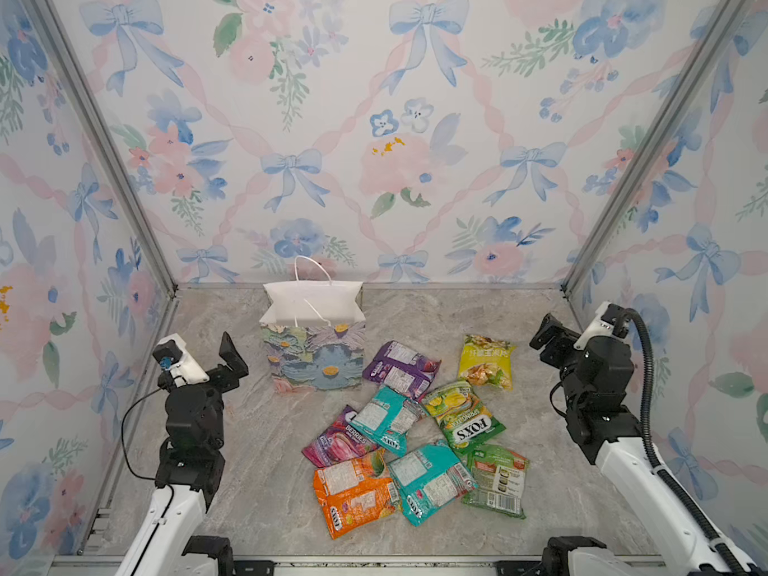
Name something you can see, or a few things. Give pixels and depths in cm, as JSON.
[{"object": "magenta Fox's candy packet", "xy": [341, 441], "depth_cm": 89.6}, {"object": "orange candy packet", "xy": [351, 494], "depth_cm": 82.5}]
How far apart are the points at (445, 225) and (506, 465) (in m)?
0.61
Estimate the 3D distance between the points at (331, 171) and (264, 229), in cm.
24.9
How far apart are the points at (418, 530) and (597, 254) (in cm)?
86.6
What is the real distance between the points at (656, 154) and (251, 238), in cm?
97.5
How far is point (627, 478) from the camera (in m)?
0.52
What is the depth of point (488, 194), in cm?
104.4
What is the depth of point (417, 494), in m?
0.84
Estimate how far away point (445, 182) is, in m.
1.02
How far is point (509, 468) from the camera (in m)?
0.88
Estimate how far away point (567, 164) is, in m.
0.98
